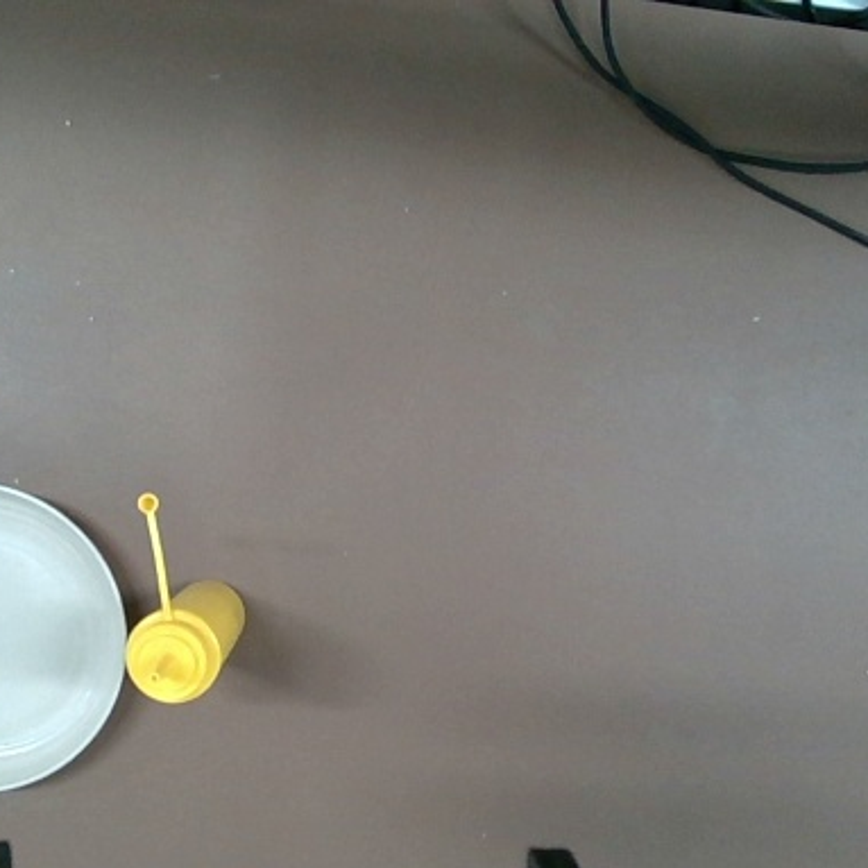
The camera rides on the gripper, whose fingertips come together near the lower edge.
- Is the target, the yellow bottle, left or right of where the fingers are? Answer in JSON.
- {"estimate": "left"}
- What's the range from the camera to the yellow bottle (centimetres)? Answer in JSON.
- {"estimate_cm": 42.9}
